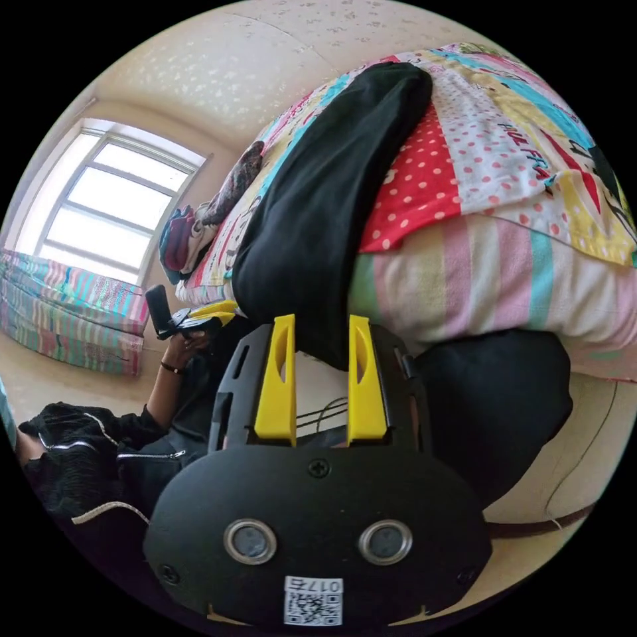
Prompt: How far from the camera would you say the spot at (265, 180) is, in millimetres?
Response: 396mm.

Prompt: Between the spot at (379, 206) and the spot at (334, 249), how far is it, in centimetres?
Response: 5.9cm.

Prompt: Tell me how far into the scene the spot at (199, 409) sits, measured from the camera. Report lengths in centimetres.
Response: 35.0cm.

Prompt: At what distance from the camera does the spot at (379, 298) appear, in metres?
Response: 0.157m.

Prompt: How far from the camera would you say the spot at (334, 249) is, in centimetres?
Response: 16.5cm.

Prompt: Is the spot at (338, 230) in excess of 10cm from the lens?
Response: Yes.

